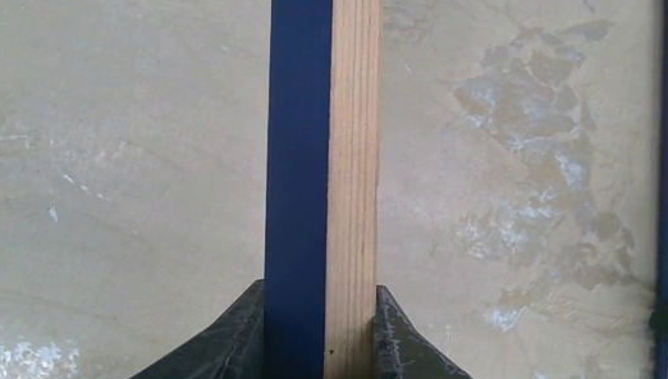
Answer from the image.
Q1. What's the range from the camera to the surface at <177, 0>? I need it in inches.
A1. About 11.7 inches.

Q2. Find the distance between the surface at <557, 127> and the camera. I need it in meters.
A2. About 0.337 meters.

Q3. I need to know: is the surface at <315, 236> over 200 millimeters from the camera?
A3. Nope.

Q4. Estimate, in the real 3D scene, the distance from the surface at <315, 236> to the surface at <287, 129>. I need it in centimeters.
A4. About 2.5 centimeters.

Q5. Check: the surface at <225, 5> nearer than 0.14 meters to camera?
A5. Nope.

